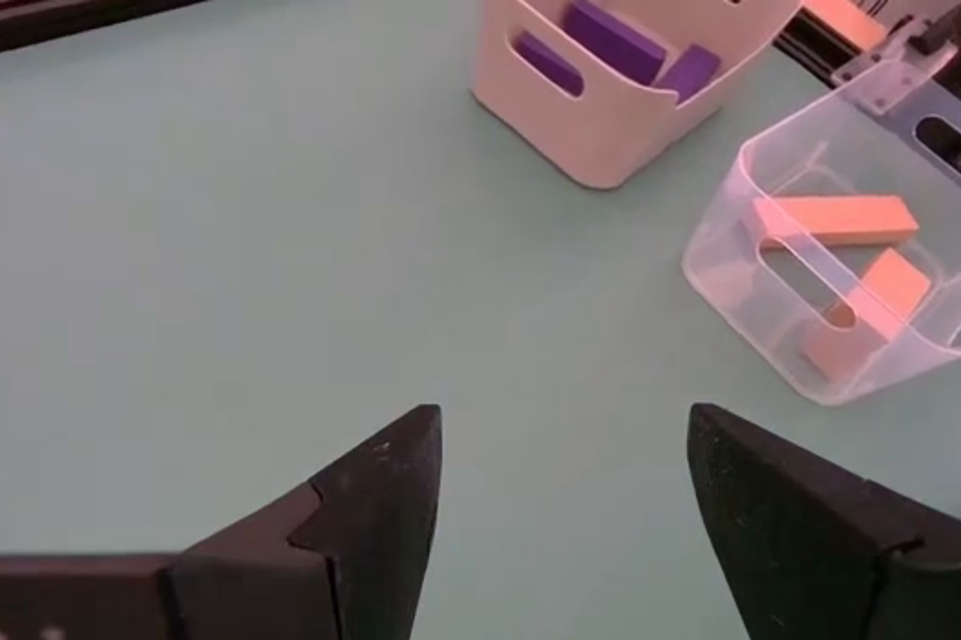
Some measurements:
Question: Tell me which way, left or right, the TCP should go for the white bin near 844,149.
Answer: right

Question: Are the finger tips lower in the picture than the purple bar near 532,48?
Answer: yes

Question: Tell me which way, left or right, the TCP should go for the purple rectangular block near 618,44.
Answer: right

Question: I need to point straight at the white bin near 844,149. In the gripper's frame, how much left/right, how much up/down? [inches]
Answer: 8.8 to the right, 1.5 up

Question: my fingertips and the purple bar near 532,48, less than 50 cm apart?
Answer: yes

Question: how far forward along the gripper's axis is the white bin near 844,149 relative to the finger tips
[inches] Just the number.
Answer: 13.2

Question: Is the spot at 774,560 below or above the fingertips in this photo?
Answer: below

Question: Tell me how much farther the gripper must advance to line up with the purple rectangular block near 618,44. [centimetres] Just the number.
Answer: 34.8

